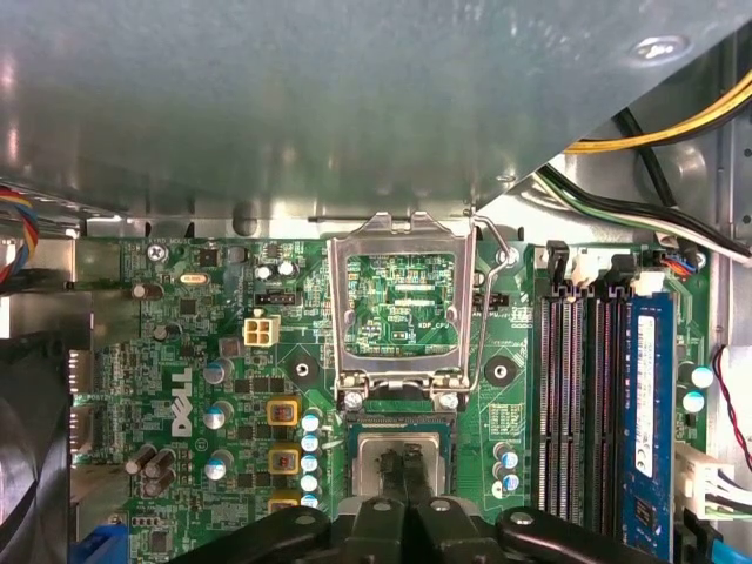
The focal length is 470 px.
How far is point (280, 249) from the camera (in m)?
0.177
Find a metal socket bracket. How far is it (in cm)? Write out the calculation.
Pixel: (380, 237)
Edge pixels: (332, 300), (470, 297)
Apparent size = √((470 - 332)² + (300 - 297)²) = 138 px
Physical size ≈ 4.8 cm
Distance = focal length × physical size / apparent size = 470 × 4.8 / 138 = 16.3 cm
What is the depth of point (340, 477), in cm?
17.7
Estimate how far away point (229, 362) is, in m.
0.177
